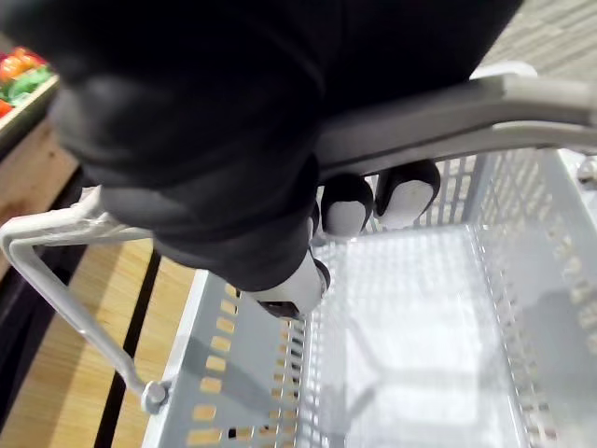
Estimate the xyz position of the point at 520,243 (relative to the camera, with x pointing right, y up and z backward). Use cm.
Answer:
(17.5, -0.6, -21.5)

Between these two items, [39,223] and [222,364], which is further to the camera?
[222,364]

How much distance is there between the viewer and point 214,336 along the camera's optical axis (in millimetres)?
224

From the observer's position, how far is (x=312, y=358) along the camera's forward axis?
1.075 feet

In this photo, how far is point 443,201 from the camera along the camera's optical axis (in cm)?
32.4

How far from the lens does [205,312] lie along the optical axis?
22.2cm

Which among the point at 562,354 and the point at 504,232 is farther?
the point at 504,232

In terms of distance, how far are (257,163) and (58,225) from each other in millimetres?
89

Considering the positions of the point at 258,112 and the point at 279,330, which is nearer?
the point at 258,112

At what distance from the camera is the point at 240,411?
230mm

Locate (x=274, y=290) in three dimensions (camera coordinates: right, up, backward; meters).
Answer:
(-0.005, -0.017, -0.086)

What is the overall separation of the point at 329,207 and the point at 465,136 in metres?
0.040

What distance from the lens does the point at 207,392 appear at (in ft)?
0.678

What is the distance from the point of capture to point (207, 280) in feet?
0.761

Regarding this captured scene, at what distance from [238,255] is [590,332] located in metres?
0.200

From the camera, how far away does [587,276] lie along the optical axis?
0.478ft

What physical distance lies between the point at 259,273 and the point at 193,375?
0.542 ft

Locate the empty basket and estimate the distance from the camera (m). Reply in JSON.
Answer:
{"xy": [242, 363], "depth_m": 0.243}
